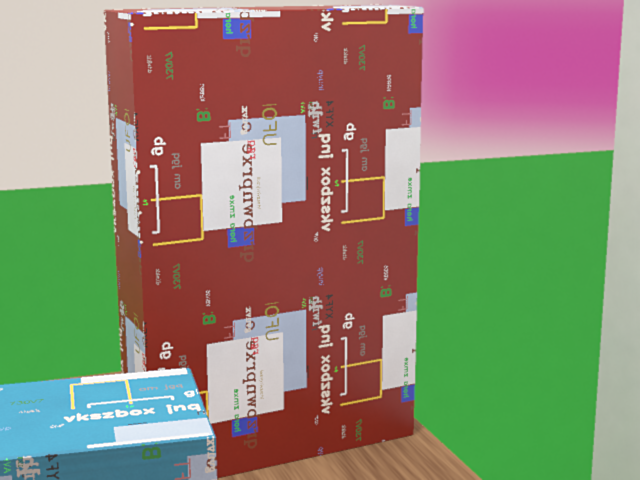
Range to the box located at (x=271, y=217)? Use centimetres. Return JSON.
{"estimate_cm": 63.2}
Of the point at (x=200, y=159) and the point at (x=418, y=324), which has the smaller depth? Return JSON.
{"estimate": "point at (x=200, y=159)"}
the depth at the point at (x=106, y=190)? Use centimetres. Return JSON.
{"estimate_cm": 483.3}
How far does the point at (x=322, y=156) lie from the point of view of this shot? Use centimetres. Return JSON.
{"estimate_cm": 63.9}
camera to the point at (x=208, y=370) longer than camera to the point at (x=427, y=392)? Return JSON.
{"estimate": false}
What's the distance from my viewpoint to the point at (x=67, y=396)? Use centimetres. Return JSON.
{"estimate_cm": 38.4}
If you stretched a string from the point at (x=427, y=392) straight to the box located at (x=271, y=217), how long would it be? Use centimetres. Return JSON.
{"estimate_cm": 195.6}
